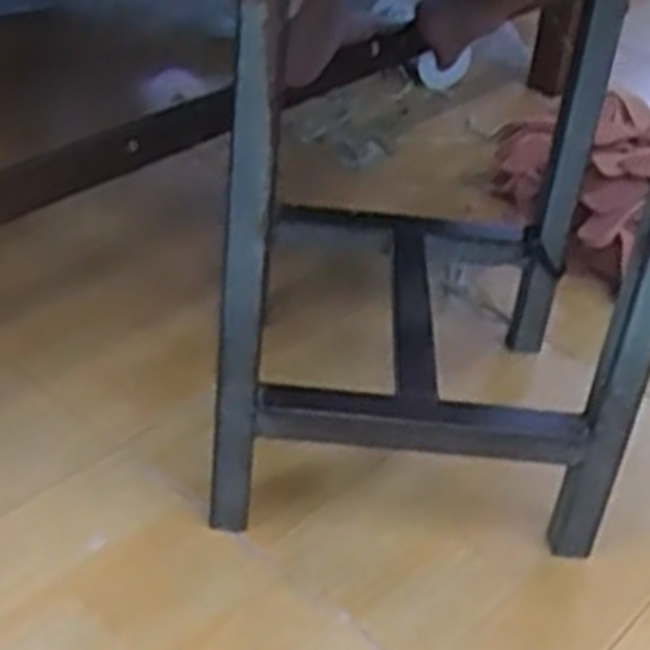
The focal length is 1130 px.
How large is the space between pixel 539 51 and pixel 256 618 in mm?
1065

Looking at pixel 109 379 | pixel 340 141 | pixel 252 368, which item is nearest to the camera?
pixel 252 368

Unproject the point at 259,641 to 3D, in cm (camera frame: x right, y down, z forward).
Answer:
(-4.5, 21.7, 78.2)

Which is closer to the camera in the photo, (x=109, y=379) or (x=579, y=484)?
(x=579, y=484)

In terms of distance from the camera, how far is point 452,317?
1139 mm

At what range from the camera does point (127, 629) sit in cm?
78.6

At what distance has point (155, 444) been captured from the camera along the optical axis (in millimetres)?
949

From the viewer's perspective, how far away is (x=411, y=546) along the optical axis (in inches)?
34.25

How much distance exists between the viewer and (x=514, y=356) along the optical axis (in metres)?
1.095

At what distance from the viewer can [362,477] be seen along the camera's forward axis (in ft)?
3.041

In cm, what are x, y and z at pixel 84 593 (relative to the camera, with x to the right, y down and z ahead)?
(-16.9, 18.9, 80.4)

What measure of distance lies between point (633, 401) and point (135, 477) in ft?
1.305

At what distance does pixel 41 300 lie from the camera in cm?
108.9

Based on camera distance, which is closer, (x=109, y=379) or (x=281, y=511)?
(x=281, y=511)

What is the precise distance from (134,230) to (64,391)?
211mm

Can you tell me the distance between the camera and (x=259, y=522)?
879 millimetres

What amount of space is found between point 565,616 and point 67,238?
0.603 m

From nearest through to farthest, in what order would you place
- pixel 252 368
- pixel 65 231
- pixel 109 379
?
pixel 252 368, pixel 109 379, pixel 65 231

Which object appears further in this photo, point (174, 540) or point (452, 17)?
point (452, 17)

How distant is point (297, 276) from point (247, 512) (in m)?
0.331

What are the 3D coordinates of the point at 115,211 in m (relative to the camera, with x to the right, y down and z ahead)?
(-0.211, -0.114, 1.137)

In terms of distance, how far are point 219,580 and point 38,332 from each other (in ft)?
1.159

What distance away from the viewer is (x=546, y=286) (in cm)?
104.3
